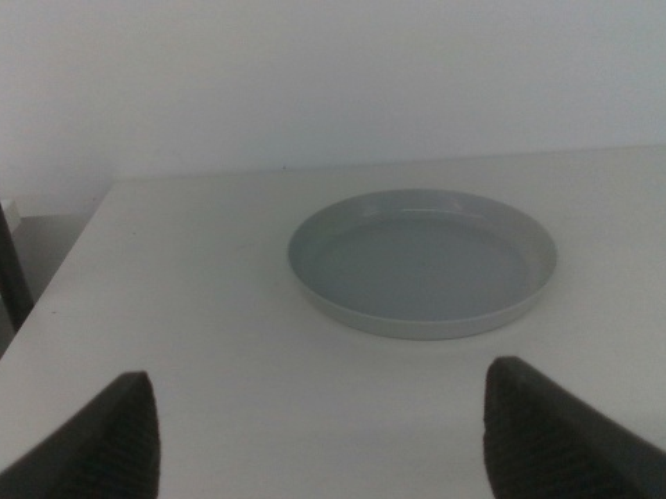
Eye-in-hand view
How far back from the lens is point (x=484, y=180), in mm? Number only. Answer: 588
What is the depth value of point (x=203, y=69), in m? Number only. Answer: 0.585
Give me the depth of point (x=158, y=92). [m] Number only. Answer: 0.595
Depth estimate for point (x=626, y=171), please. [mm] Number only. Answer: 588
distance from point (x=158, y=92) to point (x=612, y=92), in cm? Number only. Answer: 42.7
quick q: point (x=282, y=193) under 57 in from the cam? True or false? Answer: true
